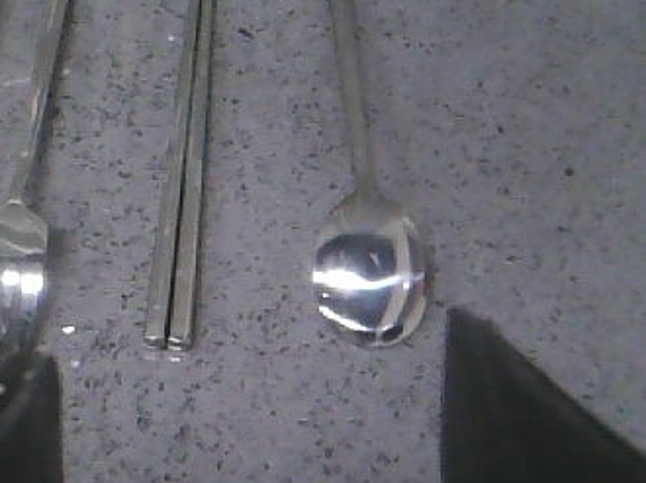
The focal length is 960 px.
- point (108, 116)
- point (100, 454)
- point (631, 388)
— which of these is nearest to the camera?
point (100, 454)

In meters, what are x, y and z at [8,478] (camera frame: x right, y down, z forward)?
(-0.030, 0.023, 0.093)

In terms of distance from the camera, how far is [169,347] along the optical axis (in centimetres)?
28.8

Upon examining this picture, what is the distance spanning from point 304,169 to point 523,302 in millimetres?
82

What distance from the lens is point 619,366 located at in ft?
1.00

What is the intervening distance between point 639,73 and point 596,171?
52 mm

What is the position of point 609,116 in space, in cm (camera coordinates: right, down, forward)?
(10.2, -4.5, 35.5)

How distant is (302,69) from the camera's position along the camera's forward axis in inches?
13.70

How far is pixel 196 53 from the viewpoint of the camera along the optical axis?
344 millimetres

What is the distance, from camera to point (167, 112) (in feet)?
1.08

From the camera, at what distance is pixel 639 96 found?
0.36 m

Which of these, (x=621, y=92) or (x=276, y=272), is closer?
(x=276, y=272)

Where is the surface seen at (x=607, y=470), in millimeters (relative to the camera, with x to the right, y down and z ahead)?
(24, 19, 87)

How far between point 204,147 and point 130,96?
0.03 metres

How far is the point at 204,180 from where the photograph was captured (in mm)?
319

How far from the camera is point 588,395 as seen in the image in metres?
0.30

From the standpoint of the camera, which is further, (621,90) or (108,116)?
(621,90)

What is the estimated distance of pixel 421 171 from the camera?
332 mm

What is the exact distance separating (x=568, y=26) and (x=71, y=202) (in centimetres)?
20.1

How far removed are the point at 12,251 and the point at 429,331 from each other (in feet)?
0.43

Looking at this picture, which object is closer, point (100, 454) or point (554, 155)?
point (100, 454)

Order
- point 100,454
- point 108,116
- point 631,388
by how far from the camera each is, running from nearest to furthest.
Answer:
1. point 100,454
2. point 631,388
3. point 108,116

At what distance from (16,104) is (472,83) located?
0.538ft
